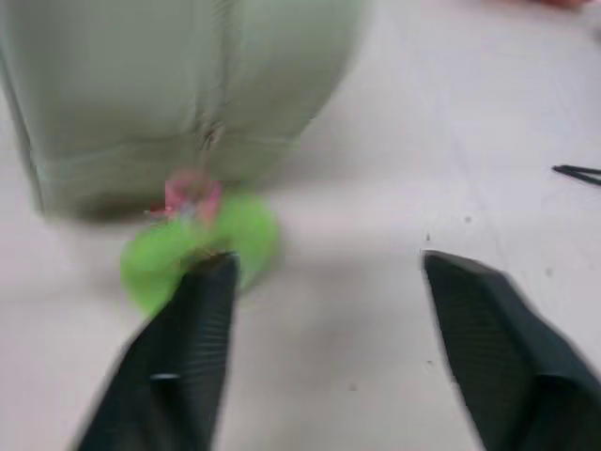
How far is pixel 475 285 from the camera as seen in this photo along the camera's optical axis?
76 millimetres

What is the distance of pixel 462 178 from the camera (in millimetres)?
288

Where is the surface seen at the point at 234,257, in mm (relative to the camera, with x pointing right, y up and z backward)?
(-17, -9, -101)

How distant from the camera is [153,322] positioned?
0.068 metres

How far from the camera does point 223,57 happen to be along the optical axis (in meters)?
0.108

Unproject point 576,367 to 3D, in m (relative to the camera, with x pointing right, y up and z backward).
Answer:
(0.047, -0.024, -0.061)

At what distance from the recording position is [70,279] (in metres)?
0.169

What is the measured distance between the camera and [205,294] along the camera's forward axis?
7.4 centimetres

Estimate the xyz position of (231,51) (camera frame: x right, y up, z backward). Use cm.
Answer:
(-1.9, 5.0, -10.6)

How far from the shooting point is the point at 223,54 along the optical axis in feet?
0.350

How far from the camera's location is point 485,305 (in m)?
0.071

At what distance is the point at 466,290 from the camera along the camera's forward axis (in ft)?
0.258
